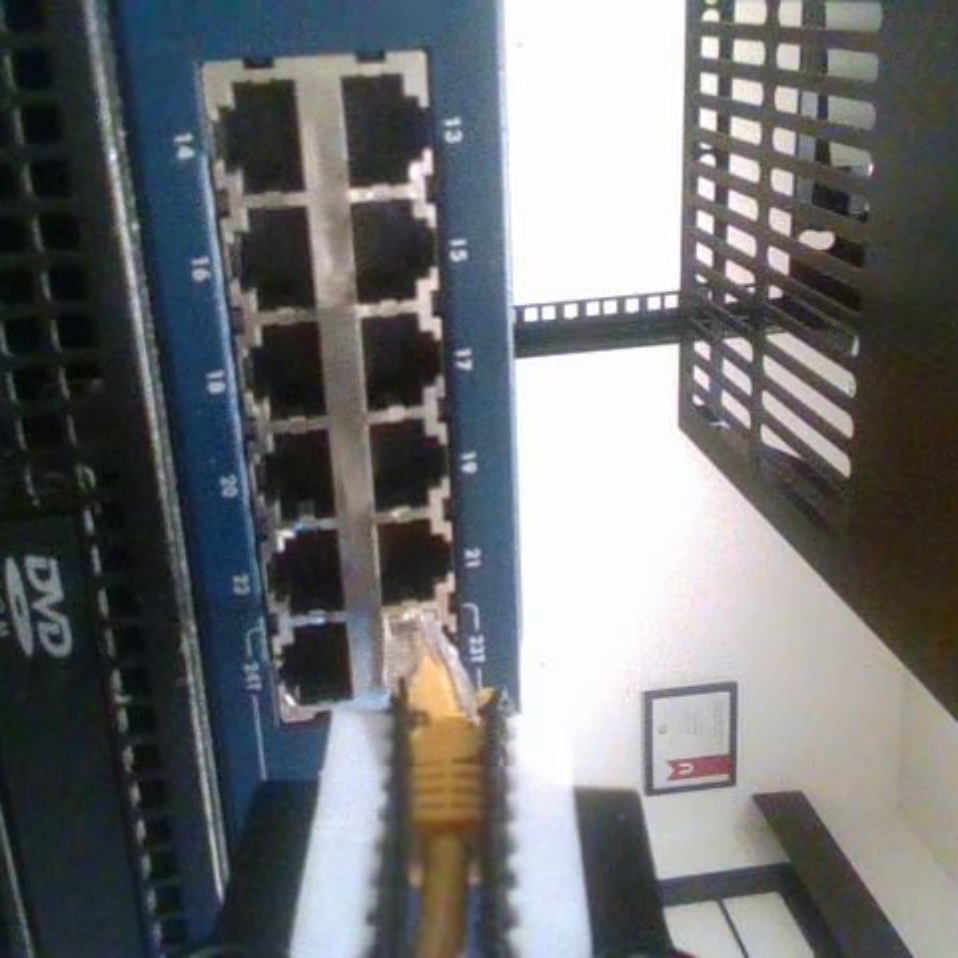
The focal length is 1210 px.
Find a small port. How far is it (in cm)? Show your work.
Location: (394, 240)
Edge pixels: (391, 203), (397, 298)
Span in the image = sqrt((397 - 391)**2 + (298 - 203)**2) = 95 px
Physical span ~ 1.2 cm
Distance from the camera = focal length * physical span / span in the image = 1210 * 1.2 / 95 = 15.3 cm
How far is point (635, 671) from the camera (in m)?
3.713
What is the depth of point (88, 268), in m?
0.135
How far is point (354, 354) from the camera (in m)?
0.154
